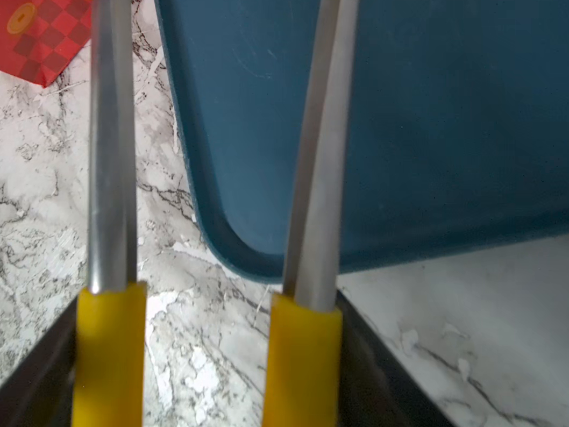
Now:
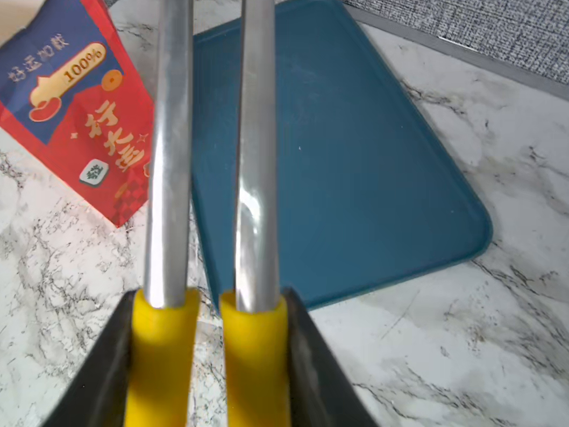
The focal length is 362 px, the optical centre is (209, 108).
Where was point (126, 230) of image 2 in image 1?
[59, 92]
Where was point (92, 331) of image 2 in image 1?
[15, 253]
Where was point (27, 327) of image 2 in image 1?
out of view
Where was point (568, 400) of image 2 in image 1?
out of view
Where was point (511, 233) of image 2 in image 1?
out of view
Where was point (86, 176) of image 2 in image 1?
out of view
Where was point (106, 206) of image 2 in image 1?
out of view
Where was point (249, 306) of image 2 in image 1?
moved
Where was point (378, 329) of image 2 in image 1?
out of view
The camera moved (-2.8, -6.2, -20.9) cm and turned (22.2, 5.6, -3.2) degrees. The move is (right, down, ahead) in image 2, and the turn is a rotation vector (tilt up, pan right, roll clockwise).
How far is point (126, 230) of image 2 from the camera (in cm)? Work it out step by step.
Match in image 1: (59, 92)
Lens distortion: small, but non-square pixels can throw off triangulation
Depth by eye ≈ 43.0 cm
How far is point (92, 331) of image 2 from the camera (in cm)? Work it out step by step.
Match in image 1: (15, 253)
Lens distortion: small, but non-square pixels can throw off triangulation
Depth by eye ≈ 37.7 cm
